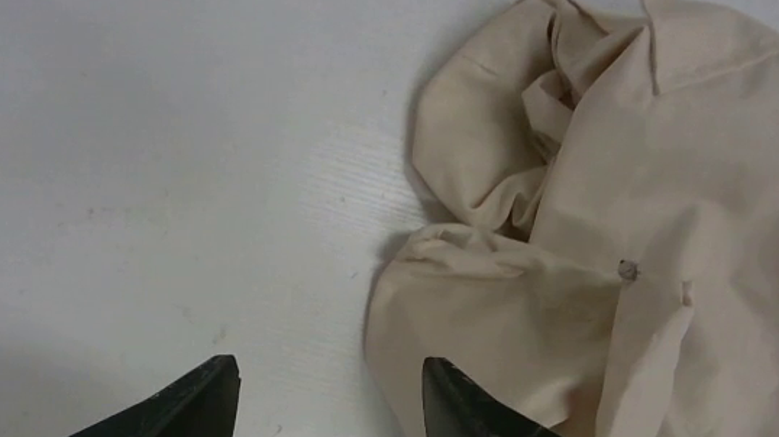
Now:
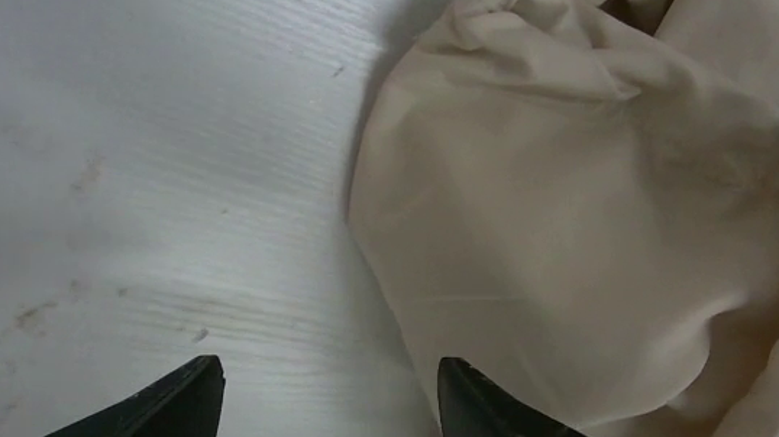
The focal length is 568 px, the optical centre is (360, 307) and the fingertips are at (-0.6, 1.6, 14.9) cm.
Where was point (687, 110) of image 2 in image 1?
[545, 279]
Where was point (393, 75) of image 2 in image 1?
[383, 275]
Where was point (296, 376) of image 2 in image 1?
out of view
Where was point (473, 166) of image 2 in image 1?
[431, 320]
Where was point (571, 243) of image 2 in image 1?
[485, 359]
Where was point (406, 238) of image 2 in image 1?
[397, 365]
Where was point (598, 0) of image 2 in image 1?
[495, 227]
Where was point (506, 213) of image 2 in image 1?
[448, 345]
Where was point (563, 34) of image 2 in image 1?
[471, 246]
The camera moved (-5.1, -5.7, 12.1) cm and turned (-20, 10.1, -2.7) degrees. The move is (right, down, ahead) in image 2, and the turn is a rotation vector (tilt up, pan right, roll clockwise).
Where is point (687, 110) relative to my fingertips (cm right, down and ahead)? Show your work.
Match in image 1: (545, 279)
Lens distortion: small
With the camera's turn undone = (545, 279) rotated by (20, -10.1, 2.7) degrees = (454, 81)
Shift in x = 454 - 687 = -233 px
Pixels from centre = 454 - 360 = 94 px
Depth = (focal length * move right - pixels from centre * move ahead) / shift = (568 * (-5.1) - 94 * 12.1) / (-233) = (-2896.8 - 1137.4) / (-233) = -4034.2 / (-233) = 17.3 cm
Right of the camera ≈ 10.1 cm
Down from the camera ≈ -6.1 cm
Offset = (right, down, depth) - fingertips = (10.1, -6.1, 17.3) - (-0.6, 1.6, 14.9) = (10.7, -7.7, 2.4) cm
If I closed now, would that point be between the fingertips? no
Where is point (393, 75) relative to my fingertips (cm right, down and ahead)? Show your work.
Match in image 1: (383, 275)
Lens distortion: small
With the camera's turn undone = (383, 275) rotated by (20, -10.1, 2.7) degrees = (286, 60)
Shift in x = 286 - 393 = -107 px
Pixels from centre = 286 - 360 = -74 px
Depth = (focal length * move right - pixels from centre * move ahead) / shift = (568 * (-5.1) - (-74) * 12.1) / (-107) = (-2896.8 - (-895.4)) / (-107) = -2001.4 / (-107) = 18.7 cm
Right of the camera = (x - centre x) * depth / focal length = (393 - 360) * 18.7 / 568 = 1.1 cm
Down from the camera = (y - centre y) * depth / focal length = (75 - 307) * 18.7 / 568 = -7.6 cm
Offset = (right, down, depth) - fingertips = (1.1, -7.6, 18.7) - (-0.6, 1.6, 14.9) = (1.7, -9.2, 3.8) cm
If I closed now, would that point be between the fingertips? no
